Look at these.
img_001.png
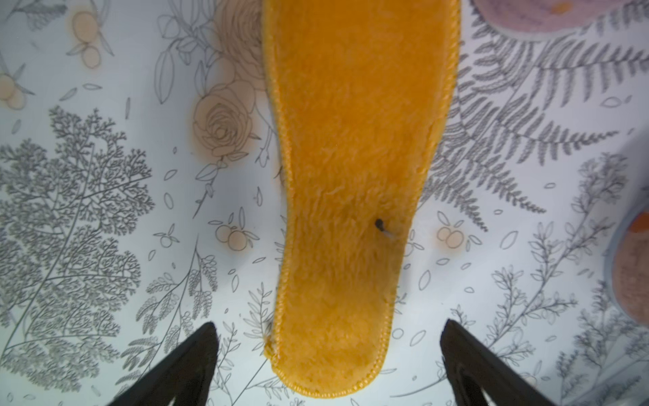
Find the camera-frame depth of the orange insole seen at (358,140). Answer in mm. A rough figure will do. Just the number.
99
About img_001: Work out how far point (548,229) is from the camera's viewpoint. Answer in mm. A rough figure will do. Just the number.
110
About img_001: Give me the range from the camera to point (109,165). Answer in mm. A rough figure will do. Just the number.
108
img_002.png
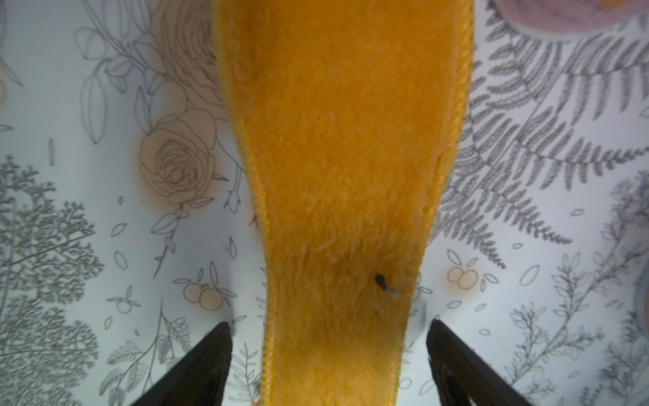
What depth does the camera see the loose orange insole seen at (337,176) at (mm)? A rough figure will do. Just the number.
80
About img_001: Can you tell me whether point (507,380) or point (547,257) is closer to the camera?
point (507,380)
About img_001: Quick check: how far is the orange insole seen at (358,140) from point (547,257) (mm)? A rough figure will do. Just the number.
109
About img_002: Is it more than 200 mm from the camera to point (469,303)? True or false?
False.
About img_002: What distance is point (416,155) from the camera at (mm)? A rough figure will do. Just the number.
80
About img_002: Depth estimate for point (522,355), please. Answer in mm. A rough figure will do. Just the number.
105
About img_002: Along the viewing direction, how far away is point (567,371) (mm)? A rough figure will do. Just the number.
108
